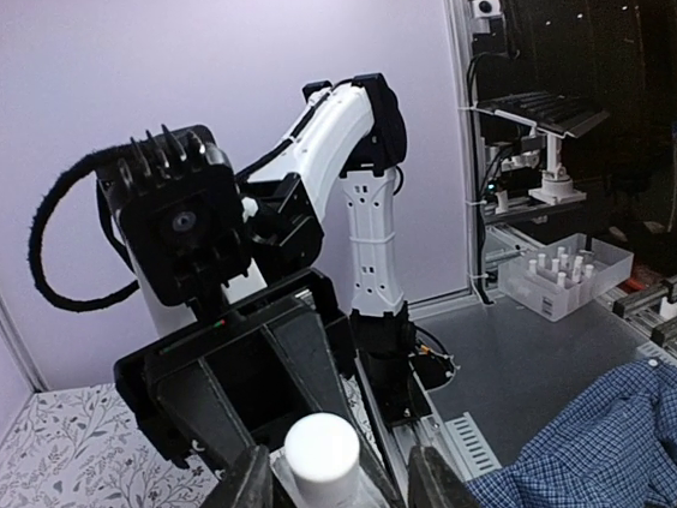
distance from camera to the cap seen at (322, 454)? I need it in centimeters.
7.6
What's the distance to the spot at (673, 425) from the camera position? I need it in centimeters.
34.3
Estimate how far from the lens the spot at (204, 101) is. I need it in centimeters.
63.7
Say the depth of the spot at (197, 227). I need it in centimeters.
11.2
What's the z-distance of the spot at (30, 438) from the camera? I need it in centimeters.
56.5
